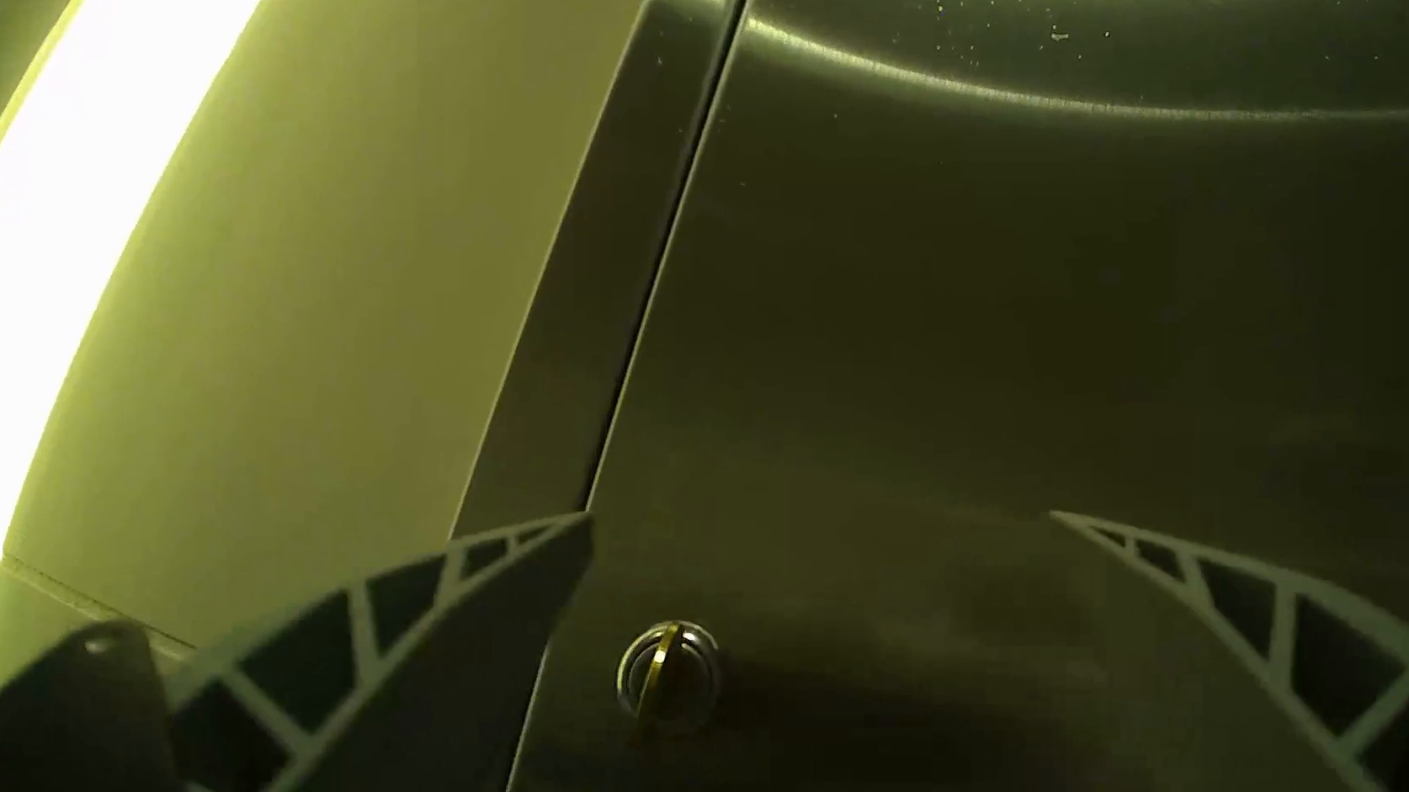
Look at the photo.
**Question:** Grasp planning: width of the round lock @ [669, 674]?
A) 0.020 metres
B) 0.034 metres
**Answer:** A) 0.020 metres

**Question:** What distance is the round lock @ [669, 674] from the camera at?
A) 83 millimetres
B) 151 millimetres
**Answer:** B) 151 millimetres

